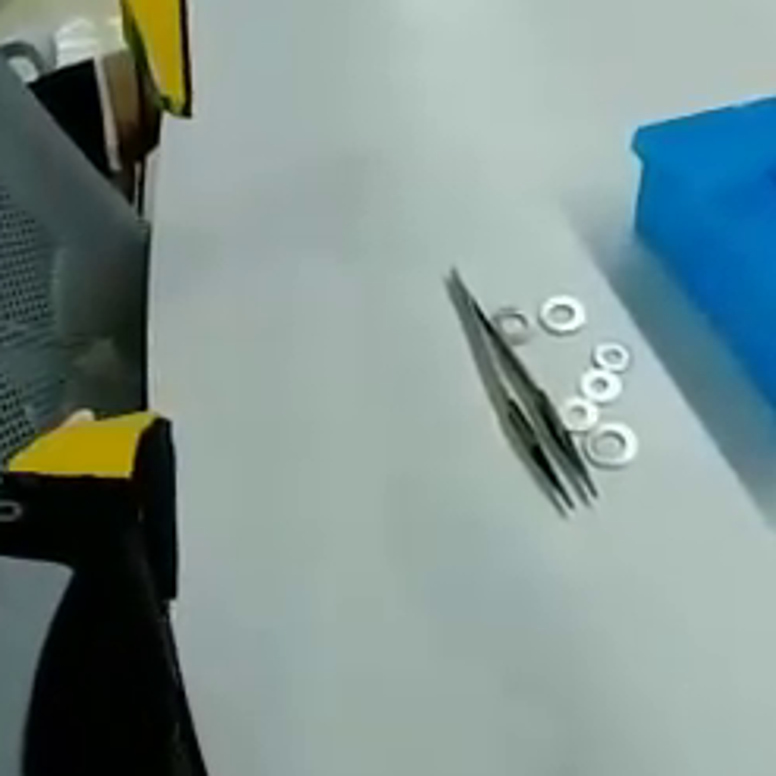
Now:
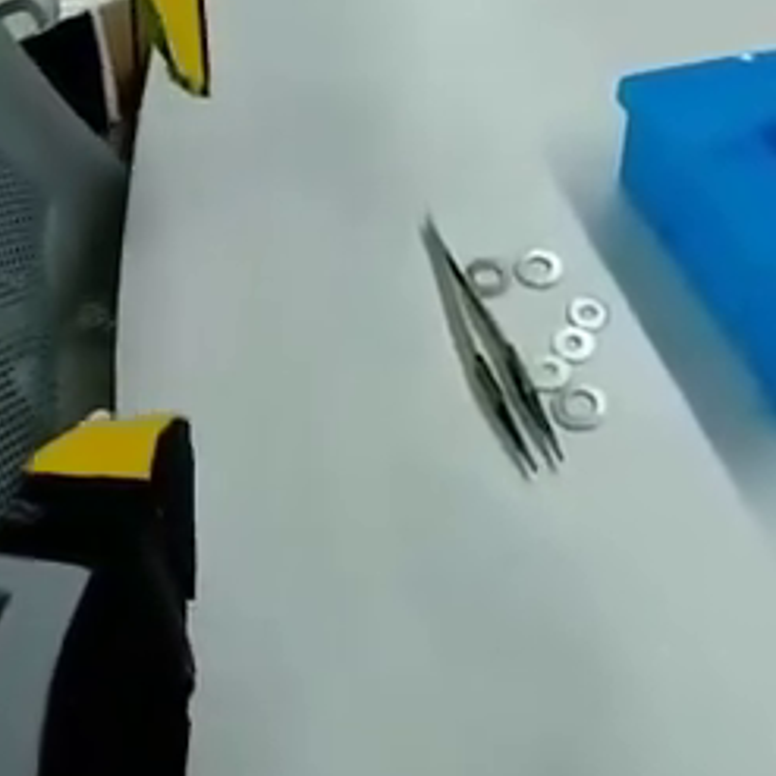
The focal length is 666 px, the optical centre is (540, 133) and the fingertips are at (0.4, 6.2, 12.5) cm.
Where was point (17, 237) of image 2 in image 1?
[29, 283]
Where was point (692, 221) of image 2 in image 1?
[708, 265]
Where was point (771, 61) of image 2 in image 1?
out of view
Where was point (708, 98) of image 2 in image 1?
[718, 145]
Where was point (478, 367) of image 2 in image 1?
[511, 412]
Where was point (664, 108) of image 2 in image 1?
[677, 156]
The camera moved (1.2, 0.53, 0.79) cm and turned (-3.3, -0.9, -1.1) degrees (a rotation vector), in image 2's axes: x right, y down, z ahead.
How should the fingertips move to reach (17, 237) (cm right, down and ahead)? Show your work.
In image 1: (29, 283)
Lens distortion: too large to triangulate
Depth by eye ≈ 22.8 cm
Right of the camera ≈ -23.5 cm
Down from the camera ≈ 4.7 cm
From the fingertips = (right, down, depth) - fingertips = (-23.5, 4.7, 22.8) - (0.4, 6.2, 12.5) = (-23.9, -1.5, 10.3) cm
If I closed now, would that point be between the fingertips? no
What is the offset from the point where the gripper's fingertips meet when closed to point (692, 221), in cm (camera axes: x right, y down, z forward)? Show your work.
In image 1: (708, 265)
Lens distortion: too large to triangulate
Depth by eye ≈ 25.7 cm
Right of the camera ≈ 6.0 cm
Down from the camera ≈ 3.5 cm
From the fingertips = (right, down, depth) - fingertips = (6.0, 3.5, 25.7) - (0.4, 6.2, 12.5) = (5.6, -2.7, 13.2) cm
If I closed now, would that point be between the fingertips? no
